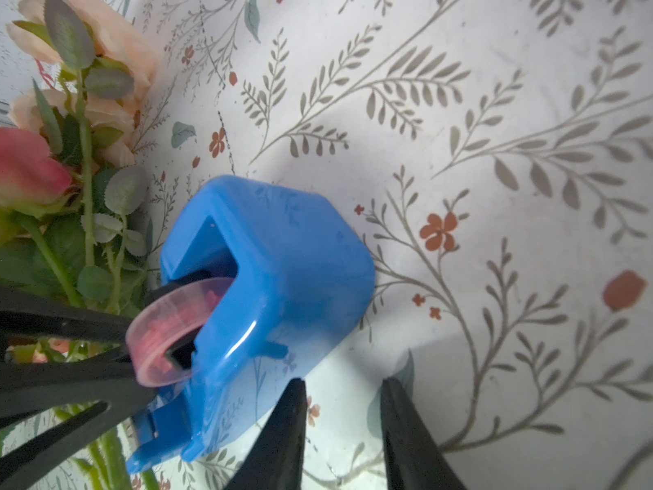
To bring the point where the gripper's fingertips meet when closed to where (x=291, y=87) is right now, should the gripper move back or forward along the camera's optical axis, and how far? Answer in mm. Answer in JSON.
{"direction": "forward", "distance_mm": 43}

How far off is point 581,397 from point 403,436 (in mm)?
48

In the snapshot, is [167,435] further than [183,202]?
No

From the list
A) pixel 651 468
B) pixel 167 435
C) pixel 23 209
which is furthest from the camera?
pixel 23 209

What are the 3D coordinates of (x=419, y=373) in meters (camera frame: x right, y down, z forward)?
(0.032, 0.041, 0.093)

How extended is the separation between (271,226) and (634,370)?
0.100 m

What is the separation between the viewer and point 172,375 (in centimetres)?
9.2

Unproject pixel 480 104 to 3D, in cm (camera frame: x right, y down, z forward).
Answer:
(5.1, -4.3, 8.7)

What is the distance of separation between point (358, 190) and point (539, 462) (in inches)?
3.85

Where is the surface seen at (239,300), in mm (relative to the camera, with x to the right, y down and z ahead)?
(-22, 13, 73)

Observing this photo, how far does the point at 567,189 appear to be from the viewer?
73 millimetres

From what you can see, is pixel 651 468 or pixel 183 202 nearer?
pixel 651 468

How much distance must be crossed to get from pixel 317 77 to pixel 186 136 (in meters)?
0.114

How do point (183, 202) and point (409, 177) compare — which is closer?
point (409, 177)

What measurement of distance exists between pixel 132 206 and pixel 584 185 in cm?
24.6

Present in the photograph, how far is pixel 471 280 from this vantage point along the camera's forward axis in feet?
0.281

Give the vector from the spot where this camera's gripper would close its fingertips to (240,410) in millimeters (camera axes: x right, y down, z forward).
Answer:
(-38, 8, 8)

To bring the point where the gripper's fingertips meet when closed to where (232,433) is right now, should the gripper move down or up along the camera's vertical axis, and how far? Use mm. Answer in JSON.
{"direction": "down", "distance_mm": 24}

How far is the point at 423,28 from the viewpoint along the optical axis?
0.100 meters

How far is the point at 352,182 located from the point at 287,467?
0.297ft

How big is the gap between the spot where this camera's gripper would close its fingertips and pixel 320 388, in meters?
0.024

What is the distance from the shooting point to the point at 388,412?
8.4 centimetres

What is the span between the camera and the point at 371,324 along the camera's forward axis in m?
0.105

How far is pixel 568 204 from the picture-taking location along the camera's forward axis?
7.2 cm

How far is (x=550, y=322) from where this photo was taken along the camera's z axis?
7.3 centimetres

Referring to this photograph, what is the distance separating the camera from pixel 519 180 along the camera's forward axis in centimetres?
8.0

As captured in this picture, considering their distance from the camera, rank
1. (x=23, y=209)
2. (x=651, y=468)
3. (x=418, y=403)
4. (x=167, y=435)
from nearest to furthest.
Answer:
(x=651, y=468)
(x=418, y=403)
(x=167, y=435)
(x=23, y=209)
